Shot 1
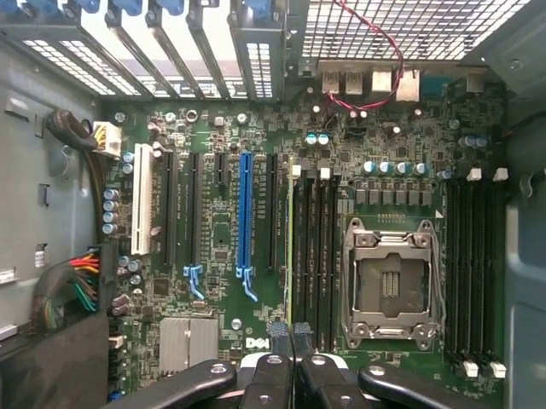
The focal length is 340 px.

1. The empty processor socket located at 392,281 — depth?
Approx. 0.266 m
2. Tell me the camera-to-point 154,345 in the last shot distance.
Approx. 0.270 m
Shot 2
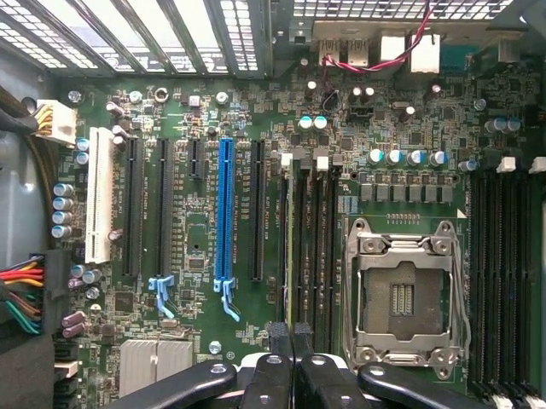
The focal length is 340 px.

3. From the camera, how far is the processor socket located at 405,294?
Approx. 0.217 m
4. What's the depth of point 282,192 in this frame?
Approx. 0.221 m
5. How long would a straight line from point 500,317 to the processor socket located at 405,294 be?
Approx. 0.065 m
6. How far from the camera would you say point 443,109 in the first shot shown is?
Approx. 0.271 m
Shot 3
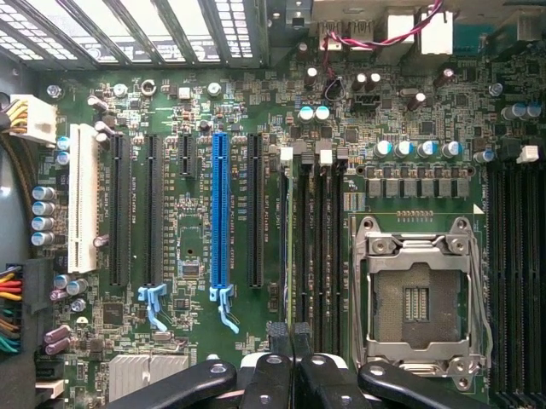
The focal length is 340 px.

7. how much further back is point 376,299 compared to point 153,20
Approx. 0.039 m
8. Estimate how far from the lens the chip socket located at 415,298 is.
Approx. 0.199 m
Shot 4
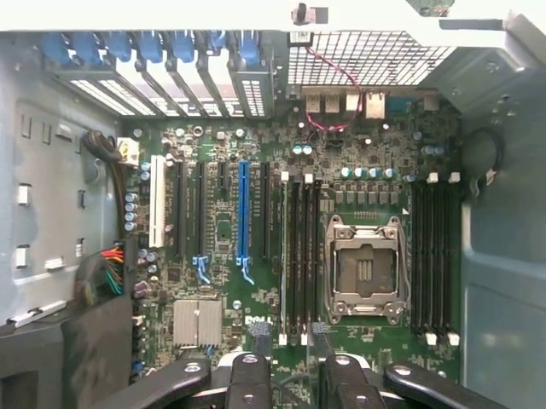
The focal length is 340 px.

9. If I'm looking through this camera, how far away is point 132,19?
Approx. 0.177 m
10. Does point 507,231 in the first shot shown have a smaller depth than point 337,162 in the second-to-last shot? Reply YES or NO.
NO
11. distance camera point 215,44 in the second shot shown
Approx. 0.185 m
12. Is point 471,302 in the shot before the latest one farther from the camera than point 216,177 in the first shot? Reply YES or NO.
NO
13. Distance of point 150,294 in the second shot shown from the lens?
Approx. 0.223 m
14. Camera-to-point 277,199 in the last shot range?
Approx. 0.325 m
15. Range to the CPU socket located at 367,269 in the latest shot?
Approx. 0.319 m
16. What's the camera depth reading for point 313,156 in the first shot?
Approx. 0.272 m
